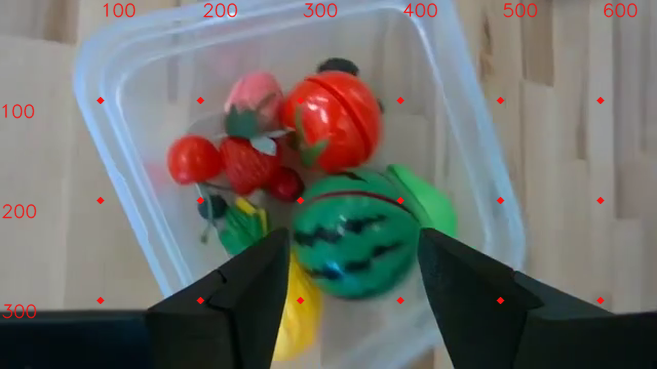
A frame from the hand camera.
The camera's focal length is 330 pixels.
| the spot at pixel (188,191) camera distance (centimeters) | 18.2 |
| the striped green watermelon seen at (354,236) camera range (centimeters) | 15.2 |
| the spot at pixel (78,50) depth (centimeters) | 16.4 |
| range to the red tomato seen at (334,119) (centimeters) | 16.4 |
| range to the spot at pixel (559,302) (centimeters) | 6.1 |
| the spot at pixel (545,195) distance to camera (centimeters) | 29.0 |
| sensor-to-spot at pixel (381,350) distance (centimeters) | 22.4 |
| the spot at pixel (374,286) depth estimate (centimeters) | 15.7 |
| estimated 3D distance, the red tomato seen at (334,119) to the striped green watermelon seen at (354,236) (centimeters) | 5.8 |
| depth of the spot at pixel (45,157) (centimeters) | 15.8 |
